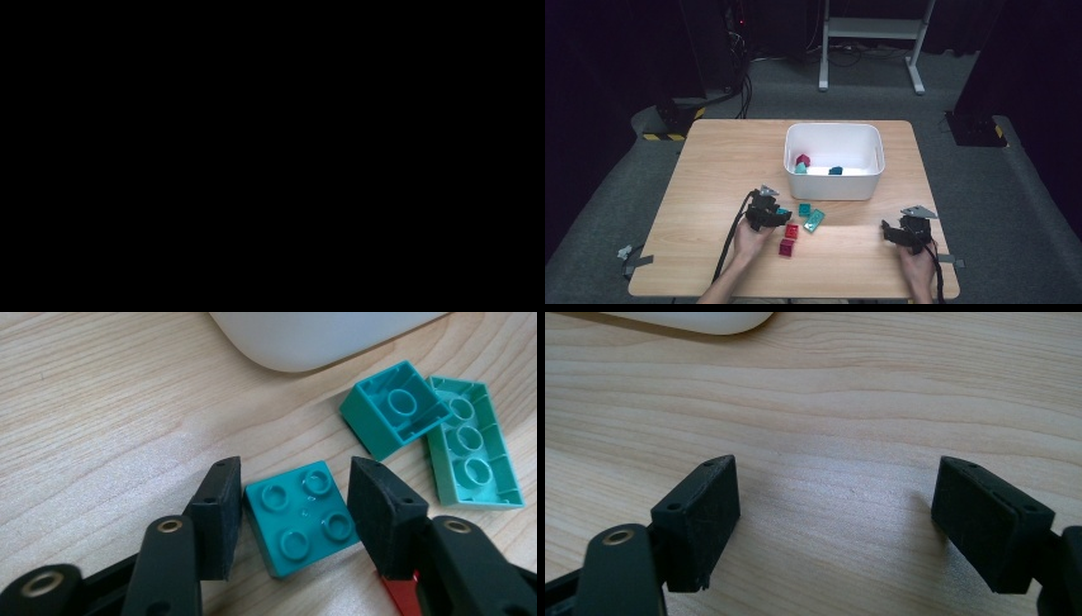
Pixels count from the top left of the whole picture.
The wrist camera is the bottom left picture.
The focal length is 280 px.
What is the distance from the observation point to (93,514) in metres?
0.100

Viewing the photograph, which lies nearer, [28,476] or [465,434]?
[28,476]

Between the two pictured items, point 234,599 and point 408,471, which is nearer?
point 234,599

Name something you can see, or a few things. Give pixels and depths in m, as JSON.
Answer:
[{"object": "pale green long brick", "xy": [474, 442], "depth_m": 0.128}, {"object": "teal square brick", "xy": [301, 516], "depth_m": 0.104}, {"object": "upturned teal brick", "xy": [394, 407], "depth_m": 0.121}]

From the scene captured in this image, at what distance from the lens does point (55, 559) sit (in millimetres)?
93

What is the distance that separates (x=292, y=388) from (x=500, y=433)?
0.326ft

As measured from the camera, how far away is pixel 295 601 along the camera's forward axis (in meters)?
0.101

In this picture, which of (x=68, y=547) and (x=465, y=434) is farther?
(x=465, y=434)

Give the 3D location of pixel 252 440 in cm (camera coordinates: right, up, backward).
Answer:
(-0.7, 1.1, -12.1)

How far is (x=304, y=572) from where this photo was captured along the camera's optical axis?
0.343ft

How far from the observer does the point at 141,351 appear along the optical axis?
0.128 meters

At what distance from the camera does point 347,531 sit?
88 millimetres

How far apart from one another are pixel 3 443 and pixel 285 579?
0.390 ft

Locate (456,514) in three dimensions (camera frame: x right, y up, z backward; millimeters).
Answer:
(86, -23, -124)

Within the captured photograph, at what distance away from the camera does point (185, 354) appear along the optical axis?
132 millimetres

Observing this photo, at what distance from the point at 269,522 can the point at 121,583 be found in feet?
0.169

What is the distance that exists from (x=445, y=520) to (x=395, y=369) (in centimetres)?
7.7

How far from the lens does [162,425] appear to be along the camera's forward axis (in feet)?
0.383
